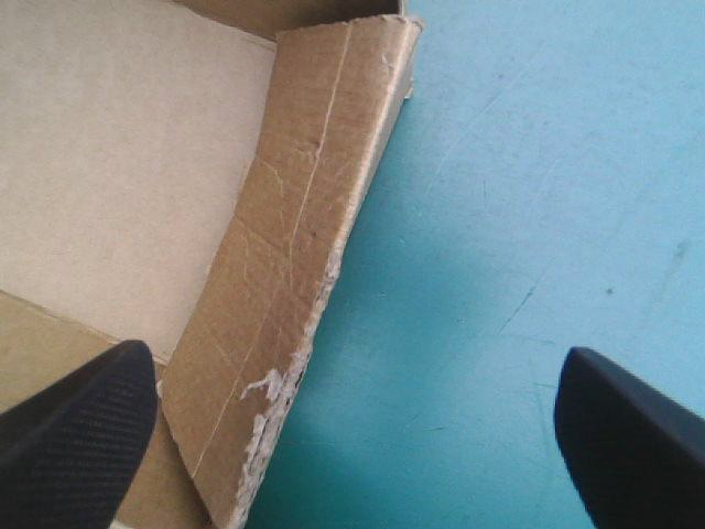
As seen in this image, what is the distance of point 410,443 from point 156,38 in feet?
0.790

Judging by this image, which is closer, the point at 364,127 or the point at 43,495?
the point at 43,495

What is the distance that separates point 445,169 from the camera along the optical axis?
266mm

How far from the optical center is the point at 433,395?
0.898ft

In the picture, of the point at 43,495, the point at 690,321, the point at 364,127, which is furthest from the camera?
the point at 690,321

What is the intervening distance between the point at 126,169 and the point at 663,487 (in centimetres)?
26.7

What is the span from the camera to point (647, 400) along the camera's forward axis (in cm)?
9.5

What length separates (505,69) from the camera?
25.9cm

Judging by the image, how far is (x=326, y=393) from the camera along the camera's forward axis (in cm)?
27.9

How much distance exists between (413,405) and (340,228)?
0.469 ft

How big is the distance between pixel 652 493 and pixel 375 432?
0.663 feet

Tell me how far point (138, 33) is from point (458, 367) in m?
0.232

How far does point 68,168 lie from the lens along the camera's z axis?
0.285 meters

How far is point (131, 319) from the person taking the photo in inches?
11.26

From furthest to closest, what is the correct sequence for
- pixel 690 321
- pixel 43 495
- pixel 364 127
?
pixel 690 321 → pixel 364 127 → pixel 43 495

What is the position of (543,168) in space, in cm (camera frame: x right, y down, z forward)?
(9.2, -3.4, 26.1)

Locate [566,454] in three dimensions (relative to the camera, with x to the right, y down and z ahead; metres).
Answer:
(0.046, 0.046, 0.118)

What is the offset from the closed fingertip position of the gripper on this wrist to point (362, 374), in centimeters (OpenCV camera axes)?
(0.5, 3.7, 15.5)

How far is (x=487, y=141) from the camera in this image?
0.862 ft

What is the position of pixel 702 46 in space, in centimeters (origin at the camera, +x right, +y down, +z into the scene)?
(15.9, -8.7, 24.8)

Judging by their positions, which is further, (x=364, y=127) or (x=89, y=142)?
(x=89, y=142)

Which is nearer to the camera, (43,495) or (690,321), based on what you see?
(43,495)

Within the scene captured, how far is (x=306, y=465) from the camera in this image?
0.282 metres

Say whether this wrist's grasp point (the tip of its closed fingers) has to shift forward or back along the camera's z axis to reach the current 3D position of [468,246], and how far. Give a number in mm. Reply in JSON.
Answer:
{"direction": "forward", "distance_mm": 145}

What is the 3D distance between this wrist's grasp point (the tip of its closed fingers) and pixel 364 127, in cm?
8.1

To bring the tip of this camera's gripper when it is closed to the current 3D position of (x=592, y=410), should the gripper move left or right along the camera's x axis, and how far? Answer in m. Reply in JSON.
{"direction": "right", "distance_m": 0.045}

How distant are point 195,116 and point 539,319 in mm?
198
